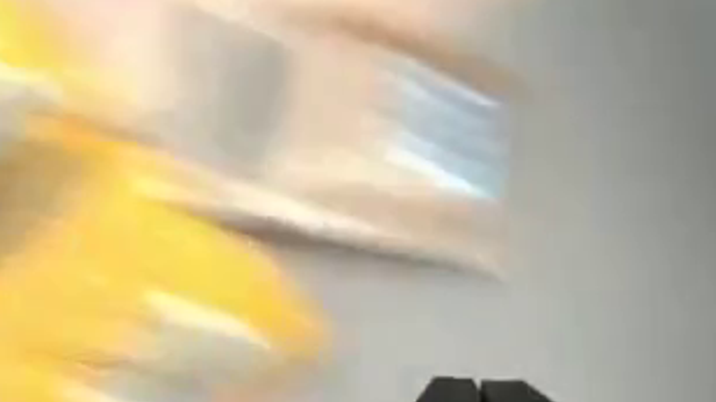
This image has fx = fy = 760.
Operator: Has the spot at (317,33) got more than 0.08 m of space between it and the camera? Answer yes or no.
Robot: Yes
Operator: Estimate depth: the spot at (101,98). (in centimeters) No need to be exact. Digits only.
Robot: 19
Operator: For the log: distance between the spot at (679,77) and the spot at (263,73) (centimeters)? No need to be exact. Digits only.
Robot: 12
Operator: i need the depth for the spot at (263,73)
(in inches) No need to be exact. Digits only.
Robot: 8
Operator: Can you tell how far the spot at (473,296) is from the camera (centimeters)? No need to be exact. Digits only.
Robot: 19
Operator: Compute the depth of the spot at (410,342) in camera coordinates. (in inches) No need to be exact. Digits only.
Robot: 7
